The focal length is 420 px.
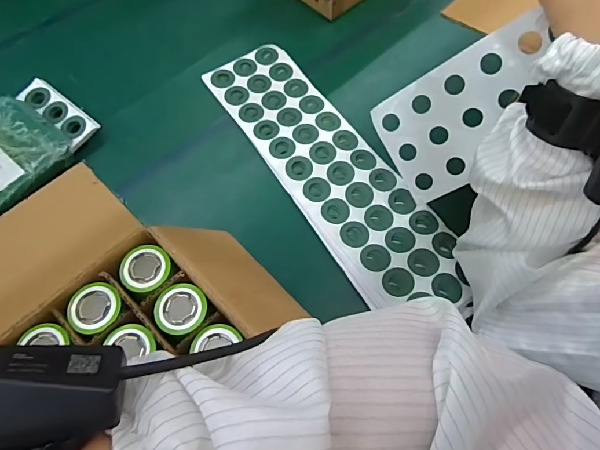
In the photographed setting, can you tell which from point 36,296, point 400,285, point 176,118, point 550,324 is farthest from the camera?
point 176,118

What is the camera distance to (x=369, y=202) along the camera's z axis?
46.7cm

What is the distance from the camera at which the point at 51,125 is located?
49.7 centimetres

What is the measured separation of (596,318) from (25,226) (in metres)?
0.406

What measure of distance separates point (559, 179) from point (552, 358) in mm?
131

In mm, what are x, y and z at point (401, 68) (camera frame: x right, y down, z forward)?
(137, -211, 568)

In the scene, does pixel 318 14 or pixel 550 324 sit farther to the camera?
pixel 318 14

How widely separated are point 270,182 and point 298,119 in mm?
94

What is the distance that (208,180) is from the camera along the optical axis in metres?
0.499

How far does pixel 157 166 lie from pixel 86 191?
0.205 metres

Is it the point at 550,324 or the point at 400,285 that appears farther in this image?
the point at 400,285

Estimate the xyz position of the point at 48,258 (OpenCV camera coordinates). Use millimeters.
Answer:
(-165, 22, 274)

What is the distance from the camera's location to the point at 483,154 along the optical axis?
12.82 inches

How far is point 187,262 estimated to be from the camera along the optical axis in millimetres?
272

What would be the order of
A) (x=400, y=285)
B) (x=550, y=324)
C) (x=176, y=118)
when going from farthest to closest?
1. (x=176, y=118)
2. (x=400, y=285)
3. (x=550, y=324)

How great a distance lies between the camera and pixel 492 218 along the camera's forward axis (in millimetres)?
344

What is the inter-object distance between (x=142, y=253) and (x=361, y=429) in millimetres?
182

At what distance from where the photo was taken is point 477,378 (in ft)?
0.599

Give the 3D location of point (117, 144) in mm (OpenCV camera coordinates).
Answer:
(-222, -98, 510)

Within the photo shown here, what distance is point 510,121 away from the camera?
0.313 meters

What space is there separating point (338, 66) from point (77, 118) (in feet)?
1.114

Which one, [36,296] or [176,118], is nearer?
[36,296]

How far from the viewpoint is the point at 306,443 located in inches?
5.71
